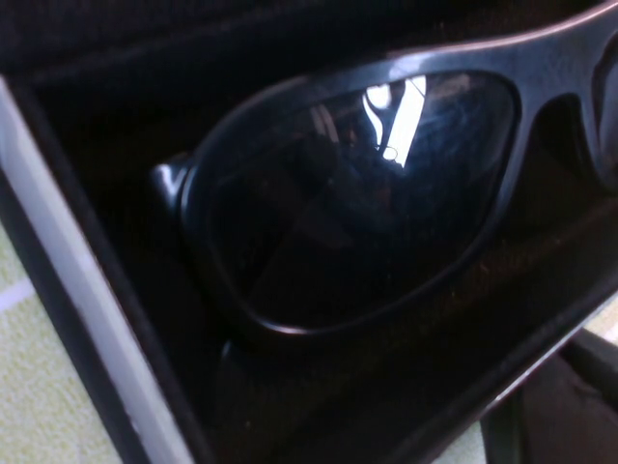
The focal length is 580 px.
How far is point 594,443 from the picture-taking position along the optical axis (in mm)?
67

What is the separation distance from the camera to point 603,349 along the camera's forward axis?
0.312ft

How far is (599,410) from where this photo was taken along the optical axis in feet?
0.250

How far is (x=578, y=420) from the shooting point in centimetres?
7.3

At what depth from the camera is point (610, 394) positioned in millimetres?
84

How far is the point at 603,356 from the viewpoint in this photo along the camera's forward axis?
0.093 m
